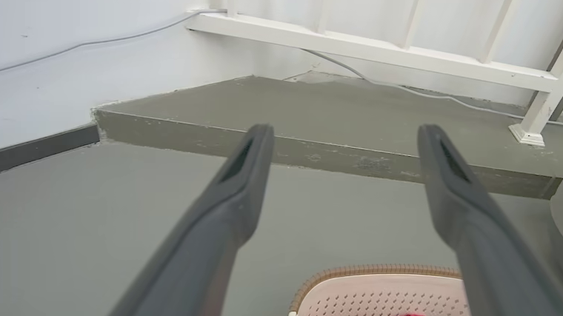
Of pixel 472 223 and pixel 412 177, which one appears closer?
pixel 472 223

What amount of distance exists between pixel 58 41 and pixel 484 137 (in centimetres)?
90.8

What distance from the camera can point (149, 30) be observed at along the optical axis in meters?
0.71

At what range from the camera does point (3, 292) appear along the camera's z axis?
55.3cm

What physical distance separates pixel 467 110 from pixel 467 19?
0.830 feet

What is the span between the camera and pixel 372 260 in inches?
25.17

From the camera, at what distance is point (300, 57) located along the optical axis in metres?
0.99

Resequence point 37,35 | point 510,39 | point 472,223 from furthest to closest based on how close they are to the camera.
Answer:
point 510,39
point 37,35
point 472,223

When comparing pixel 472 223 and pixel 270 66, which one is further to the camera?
pixel 270 66

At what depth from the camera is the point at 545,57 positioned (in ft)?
3.04

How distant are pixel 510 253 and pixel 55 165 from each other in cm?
81.9

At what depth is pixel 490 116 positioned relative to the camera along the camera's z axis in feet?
3.01

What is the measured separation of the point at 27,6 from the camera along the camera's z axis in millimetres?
572

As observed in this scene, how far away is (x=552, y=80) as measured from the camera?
0.73m

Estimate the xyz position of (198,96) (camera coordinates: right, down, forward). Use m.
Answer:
(-0.185, -0.141, 0.836)

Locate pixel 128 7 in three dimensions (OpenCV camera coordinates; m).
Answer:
(-0.275, -0.273, 0.659)

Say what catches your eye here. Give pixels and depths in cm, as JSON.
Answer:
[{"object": "basket", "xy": [378, 297], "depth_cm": 49.4}]

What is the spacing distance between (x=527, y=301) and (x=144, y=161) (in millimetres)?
777
